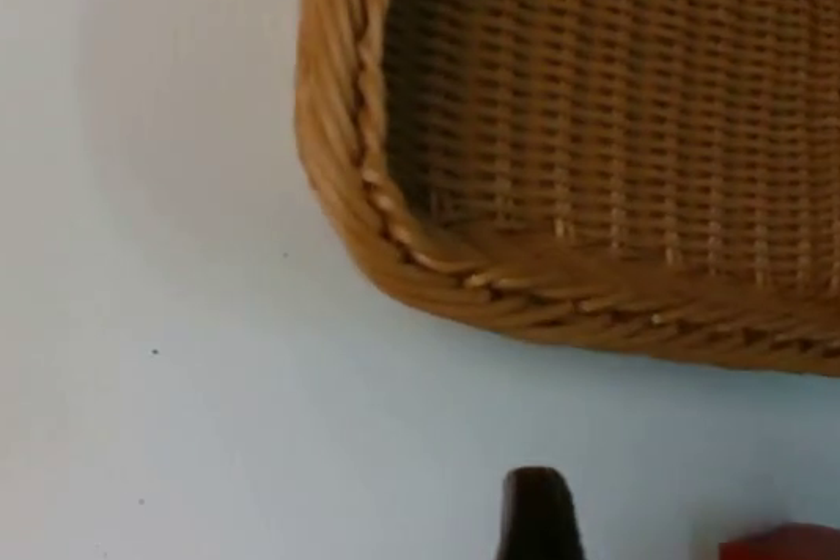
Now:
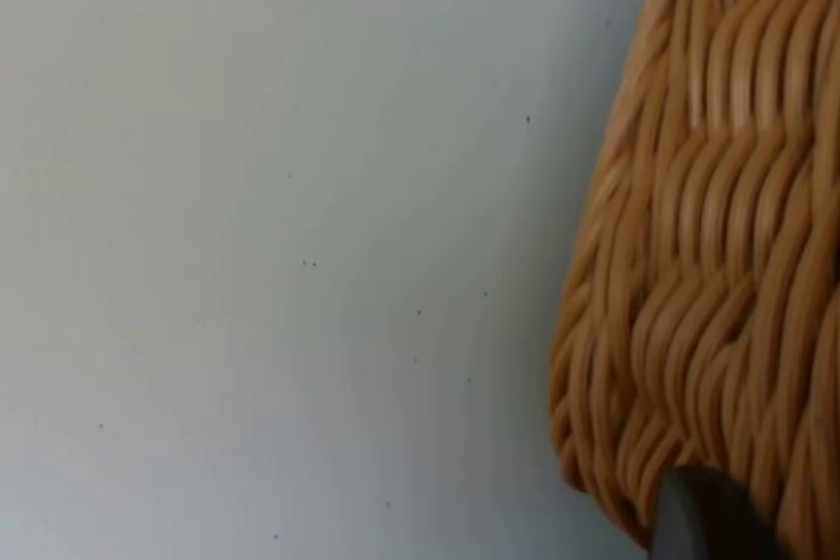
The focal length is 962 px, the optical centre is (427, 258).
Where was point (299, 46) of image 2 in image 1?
out of view
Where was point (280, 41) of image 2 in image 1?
out of view
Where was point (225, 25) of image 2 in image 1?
out of view
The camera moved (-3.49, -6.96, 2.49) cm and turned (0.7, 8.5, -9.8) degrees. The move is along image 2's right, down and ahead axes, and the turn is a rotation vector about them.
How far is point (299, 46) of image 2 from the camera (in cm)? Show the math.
Same point in image 1: out of view, so can't triangulate
Depth by eye ≈ 22.4 cm
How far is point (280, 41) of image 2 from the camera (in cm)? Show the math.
Same point in image 1: out of view, so can't triangulate
Depth by eye ≈ 22.0 cm
